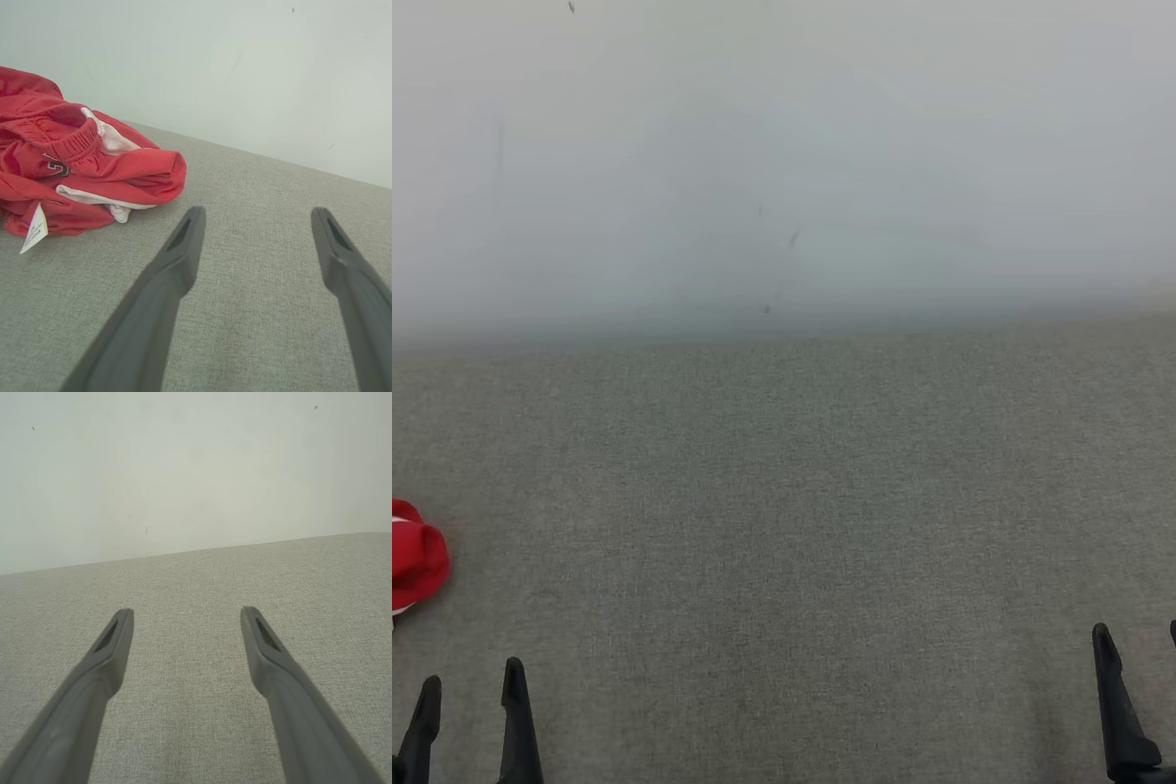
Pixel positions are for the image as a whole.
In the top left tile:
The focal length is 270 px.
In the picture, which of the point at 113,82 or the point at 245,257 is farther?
the point at 113,82

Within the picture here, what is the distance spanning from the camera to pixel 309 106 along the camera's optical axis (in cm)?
58.3

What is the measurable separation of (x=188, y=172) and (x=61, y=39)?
495mm

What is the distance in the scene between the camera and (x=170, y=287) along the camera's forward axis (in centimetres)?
7.6

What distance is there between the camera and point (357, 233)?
0.963 feet

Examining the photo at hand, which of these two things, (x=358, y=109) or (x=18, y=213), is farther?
(x=358, y=109)

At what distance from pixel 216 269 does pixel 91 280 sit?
0.099 meters

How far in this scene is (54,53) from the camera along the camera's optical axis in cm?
65.1

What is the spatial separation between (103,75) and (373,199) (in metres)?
0.624

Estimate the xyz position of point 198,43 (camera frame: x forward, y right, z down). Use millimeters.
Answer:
(577, 5, -321)

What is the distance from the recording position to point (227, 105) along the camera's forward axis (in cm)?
62.5

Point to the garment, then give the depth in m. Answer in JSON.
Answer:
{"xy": [31, 157], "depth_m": 0.230}

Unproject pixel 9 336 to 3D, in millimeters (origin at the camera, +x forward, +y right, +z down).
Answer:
(186, -120, 91)

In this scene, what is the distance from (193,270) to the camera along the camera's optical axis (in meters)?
0.088

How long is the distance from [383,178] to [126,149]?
66.1 centimetres

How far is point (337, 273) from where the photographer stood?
7.4 cm

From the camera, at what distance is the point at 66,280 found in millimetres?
219

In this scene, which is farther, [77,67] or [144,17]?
[77,67]
